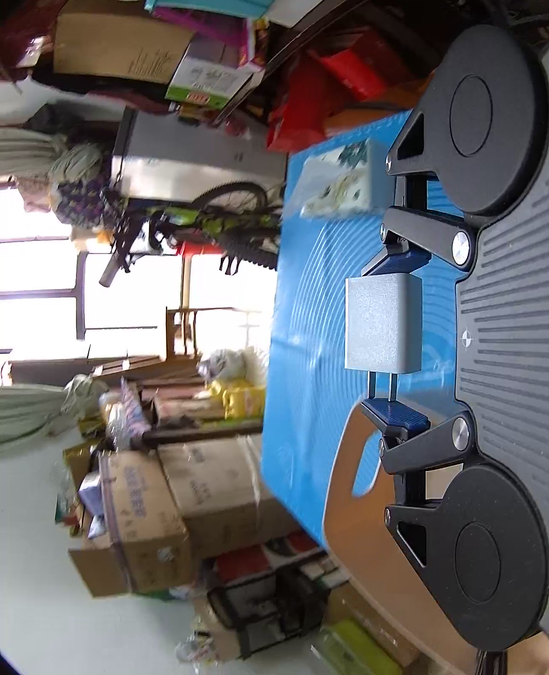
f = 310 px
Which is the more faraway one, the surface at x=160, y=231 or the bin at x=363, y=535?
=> surface at x=160, y=231
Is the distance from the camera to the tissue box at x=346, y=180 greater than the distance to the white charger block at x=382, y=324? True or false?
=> true
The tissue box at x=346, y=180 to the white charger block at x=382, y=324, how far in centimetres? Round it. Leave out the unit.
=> 27
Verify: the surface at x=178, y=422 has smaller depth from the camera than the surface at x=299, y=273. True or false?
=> false
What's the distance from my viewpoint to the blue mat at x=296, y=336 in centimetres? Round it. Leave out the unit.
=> 53
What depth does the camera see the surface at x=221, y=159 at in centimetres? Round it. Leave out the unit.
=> 119
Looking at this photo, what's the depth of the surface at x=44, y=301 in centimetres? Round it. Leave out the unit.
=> 218
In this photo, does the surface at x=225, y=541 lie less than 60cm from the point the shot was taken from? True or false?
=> false
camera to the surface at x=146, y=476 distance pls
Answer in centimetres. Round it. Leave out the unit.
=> 91
